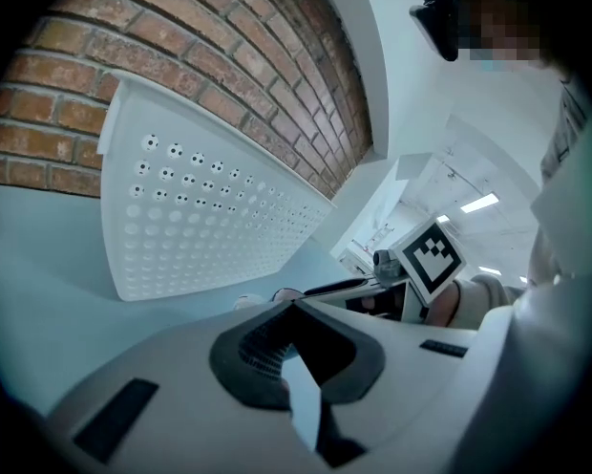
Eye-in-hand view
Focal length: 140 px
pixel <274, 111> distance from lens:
295 mm
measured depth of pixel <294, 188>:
162 mm
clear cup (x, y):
clear cup not found
